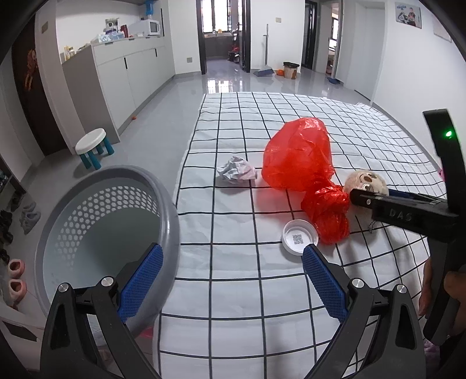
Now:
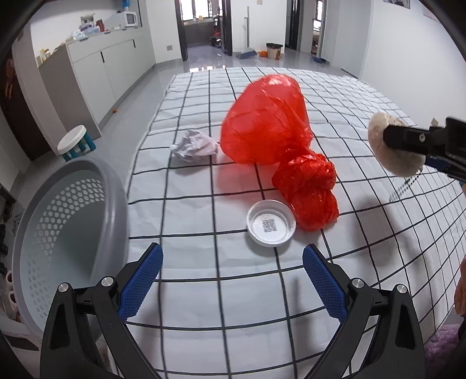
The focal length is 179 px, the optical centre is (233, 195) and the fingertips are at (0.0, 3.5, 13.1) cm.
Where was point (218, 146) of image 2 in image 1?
[258, 173]
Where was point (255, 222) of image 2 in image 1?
[287, 236]
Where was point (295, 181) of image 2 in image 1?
[319, 206]
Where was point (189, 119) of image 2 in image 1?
[226, 143]
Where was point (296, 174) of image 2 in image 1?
[321, 201]
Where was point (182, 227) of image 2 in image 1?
[229, 237]
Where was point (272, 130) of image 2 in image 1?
[304, 166]
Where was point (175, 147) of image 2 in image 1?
[221, 169]
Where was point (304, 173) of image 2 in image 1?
[326, 201]
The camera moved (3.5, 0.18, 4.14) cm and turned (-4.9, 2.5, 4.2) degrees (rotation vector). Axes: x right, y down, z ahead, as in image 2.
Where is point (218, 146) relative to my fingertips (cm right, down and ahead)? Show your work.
Same point in image 1: (258, 173)
Lens distortion: small
Without the rotation = (258, 173) rotated by (4.9, -2.5, -4.2) degrees = (248, 156)
Shift in x = 248 - 218 = 30 px
Pixels from centre = 248 - 233 = 15 px
Depth = (focal length · move right - pixels from centre · move ahead) / shift = (179 · 3.5 - 15 · 4.14) / 30 = (626.5 - 62.1) / 30 = 564.4 / 30 = 18.8 cm
Right of the camera = (x - centre x) · depth / focal length = (218 - 233) · 18.8 / 179 = -1.6 cm
Down from the camera = (y - centre y) · depth / focal length = (146 - 195) · 18.8 / 179 = -5.1 cm
From the fingertips = (right, down, depth) - fingertips = (-1.6, -5.1, 18.8) - (0.0, 3.5, 13.1) = (-1.6, -8.6, 5.7) cm
Would closing now pinch that exact spot? no
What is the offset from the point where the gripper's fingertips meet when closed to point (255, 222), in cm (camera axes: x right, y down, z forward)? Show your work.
Same point in image 1: (287, 236)
Lens distortion: too large to triangulate
Depth ≈ 15.2 cm
Right of the camera = (x - centre x) · depth / focal length = (255 - 233) · 15.2 / 179 = 1.9 cm
Down from the camera = (y - centre y) · depth / focal length = (222 - 195) · 15.2 / 179 = 2.3 cm
From the fingertips = (right, down, depth) - fingertips = (1.9, 2.3, 15.2) - (0.0, 3.5, 13.1) = (1.9, -1.2, 2.1) cm
Would closing now pinch that exact spot? no
